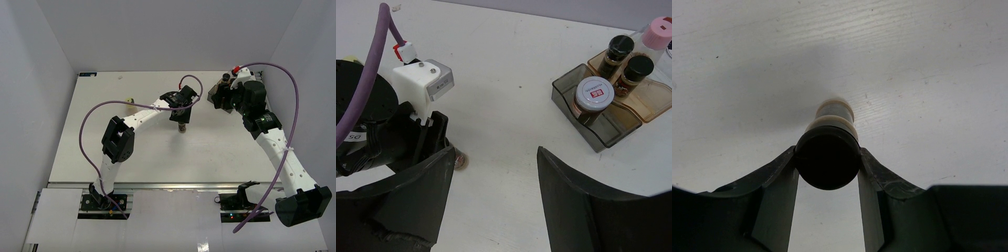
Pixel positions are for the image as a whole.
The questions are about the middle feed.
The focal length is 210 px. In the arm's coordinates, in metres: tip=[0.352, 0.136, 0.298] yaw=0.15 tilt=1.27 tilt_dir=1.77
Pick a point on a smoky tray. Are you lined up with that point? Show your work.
Smoky tray: at (609, 134)
Where the gripper would land, going straight down: (519, 189)
Gap right in the image ≈ 0.185 m
Gap up in the image ≈ 0.109 m
Image right, in the arm's axes = (cos(yaw), sin(yaw)) = (cos(0.15), sin(0.15)) = (0.989, 0.149)
Image up, in the arm's axes = (-sin(yaw), cos(yaw)) = (-0.149, 0.989)
Move = gap right × image right + gap up × image up = 0.185 × (0.989, 0.149) + 0.109 × (-0.149, 0.989) = (0.167, 0.135) m
New position = tip + move = (0.352, 0.136) + (0.167, 0.135) = (0.519, 0.271) m
Length of the move = √(0.167² + 0.135²) = 0.215 m
Lined up (within 0.02 m)? 0.215 ≥ 0.02, so no
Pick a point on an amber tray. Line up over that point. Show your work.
Amber tray: at (651, 102)
Where the gripper would land, going straight down: (519, 189)
Gap right in the image ≈ 0.272 m
Gap up in the image ≈ 0.168 m
Image right, in the arm's axes = (cos(yaw), sin(yaw)) = (cos(0.15), sin(0.15)) = (0.989, 0.149)
Image up, in the arm's axes = (-sin(yaw), cos(yaw)) = (-0.149, 0.989)
Move = gap right × image right + gap up × image up = 0.272 × (0.989, 0.149) + 0.168 × (-0.149, 0.989) = (0.244, 0.207) m
New position = tip + move = (0.352, 0.136) + (0.244, 0.207) = (0.596, 0.343) m
Length of the move = √(0.244² + 0.207²) = 0.320 m
Already lined up (within 0.02 m)? 0.320 ≥ 0.02, so no
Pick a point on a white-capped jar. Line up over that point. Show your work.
White-capped jar: at (594, 93)
Where the gripper would land, going straight down: (519, 189)
Gap right in the image ≈ 0.134 m
Gap up in the image ≈ 0.147 m
Image right, in the arm's axes = (cos(yaw), sin(yaw)) = (cos(0.15), sin(0.15)) = (0.989, 0.149)
Image up, in the arm's axes = (-sin(yaw), cos(yaw)) = (-0.149, 0.989)
Move = gap right × image right + gap up × image up = 0.134 × (0.989, 0.149) + 0.147 × (-0.149, 0.989) = (0.111, 0.165) m
New position = tip + move = (0.352, 0.136) + (0.111, 0.165) = (0.463, 0.301) m
Length of the move = √(0.111² + 0.165²) = 0.199 m
Already lined up (within 0.02 m)? 0.199 ≥ 0.02, so no
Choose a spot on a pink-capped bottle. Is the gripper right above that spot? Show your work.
Pink-capped bottle: at (657, 32)
Where the gripper would land, going straight down: (519, 189)
Gap right in the image ≈ 0.254 m
Gap up in the image ≈ 0.254 m
Image right, in the arm's axes = (cos(yaw), sin(yaw)) = (cos(0.15), sin(0.15)) = (0.989, 0.149)
Image up, in the arm's axes = (-sin(yaw), cos(yaw)) = (-0.149, 0.989)
Move = gap right × image right + gap up × image up = 0.254 × (0.989, 0.149) + 0.254 × (-0.149, 0.989) = (0.213, 0.289) m
New position = tip + move = (0.352, 0.136) + (0.213, 0.289) = (0.565, 0.425) m
Length of the move = √(0.213² + 0.289²) = 0.359 m
Lined up (within 0.02 m)? 0.359 ≥ 0.02, so no
